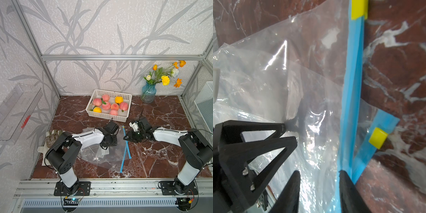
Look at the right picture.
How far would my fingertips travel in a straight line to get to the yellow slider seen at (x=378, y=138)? about 5.3 cm
